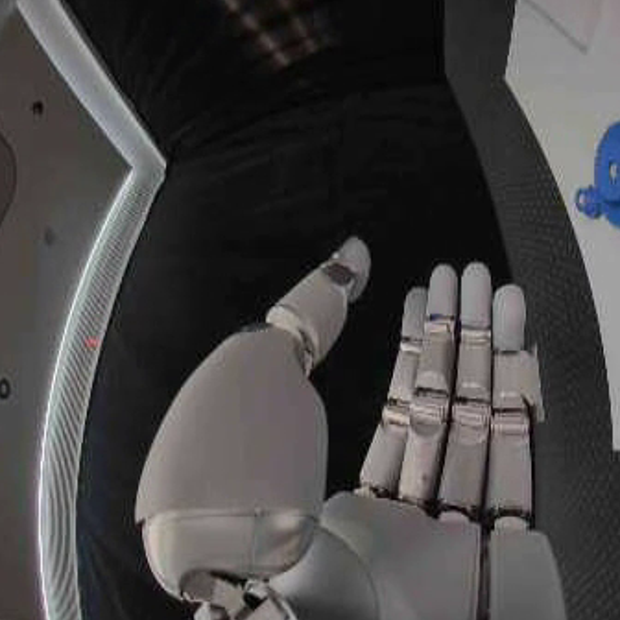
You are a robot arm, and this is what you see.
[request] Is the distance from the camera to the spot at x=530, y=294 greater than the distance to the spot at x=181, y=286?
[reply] No
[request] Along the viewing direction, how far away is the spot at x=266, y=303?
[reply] 81.8 cm
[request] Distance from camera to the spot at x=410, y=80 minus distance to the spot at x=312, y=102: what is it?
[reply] -18.6 cm
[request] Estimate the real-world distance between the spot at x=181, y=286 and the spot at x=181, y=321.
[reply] 14.2 cm
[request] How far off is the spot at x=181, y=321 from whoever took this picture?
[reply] 96.9 cm
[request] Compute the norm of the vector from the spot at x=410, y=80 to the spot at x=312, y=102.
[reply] 48.2 cm
